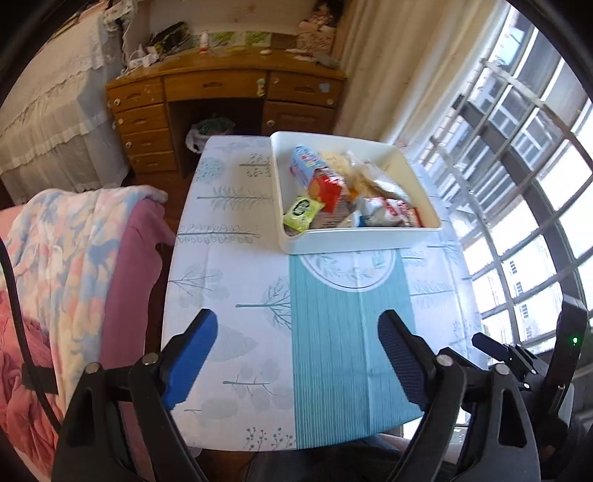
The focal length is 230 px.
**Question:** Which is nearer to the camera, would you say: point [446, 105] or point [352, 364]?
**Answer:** point [352, 364]

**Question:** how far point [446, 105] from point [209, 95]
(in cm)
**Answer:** 93.9

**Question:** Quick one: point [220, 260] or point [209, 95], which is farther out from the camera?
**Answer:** point [209, 95]

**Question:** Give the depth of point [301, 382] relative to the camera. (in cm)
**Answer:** 29.5

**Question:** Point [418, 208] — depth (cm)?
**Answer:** 44.0

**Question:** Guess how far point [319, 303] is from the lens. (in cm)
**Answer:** 35.8

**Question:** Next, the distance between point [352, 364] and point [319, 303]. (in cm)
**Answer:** 11.3

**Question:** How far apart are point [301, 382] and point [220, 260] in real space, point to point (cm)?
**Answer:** 23.1

